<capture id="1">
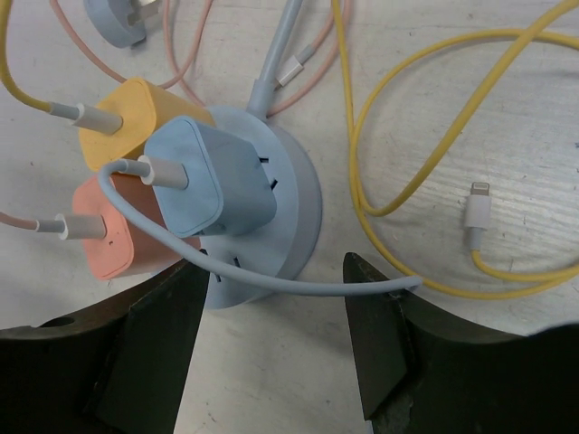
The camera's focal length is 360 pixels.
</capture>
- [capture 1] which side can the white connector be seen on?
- right
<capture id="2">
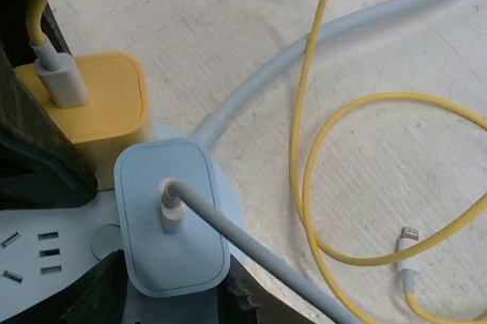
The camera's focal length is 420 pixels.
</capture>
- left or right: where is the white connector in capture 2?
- left
